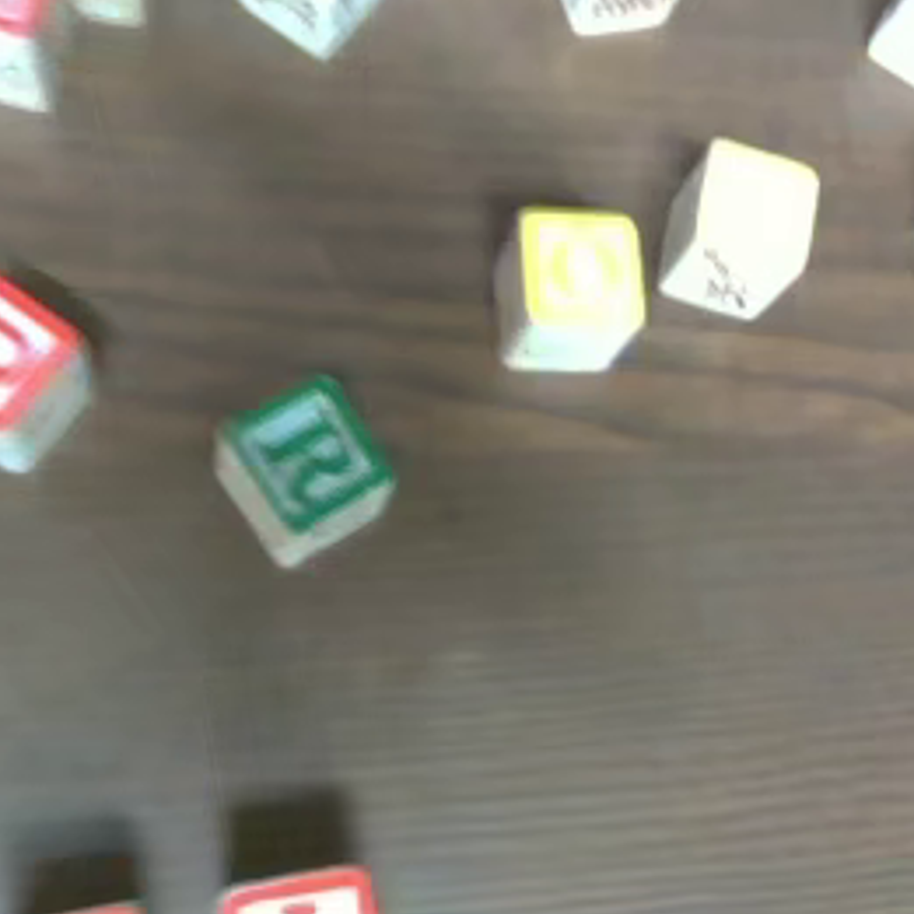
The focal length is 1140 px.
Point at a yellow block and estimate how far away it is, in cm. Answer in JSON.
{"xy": [576, 285], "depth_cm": 27.8}
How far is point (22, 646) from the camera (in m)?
0.267
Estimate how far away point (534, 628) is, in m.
0.290
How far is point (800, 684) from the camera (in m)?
0.300
